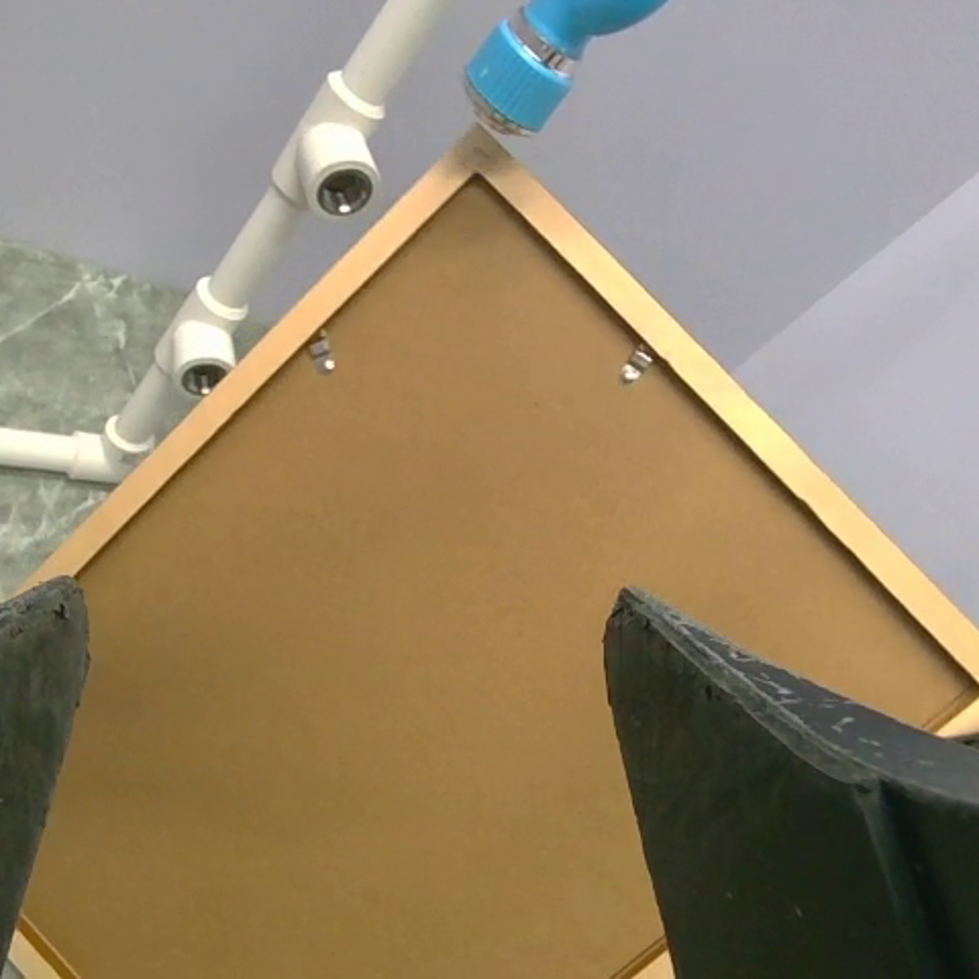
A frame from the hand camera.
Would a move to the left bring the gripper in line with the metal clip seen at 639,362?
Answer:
no
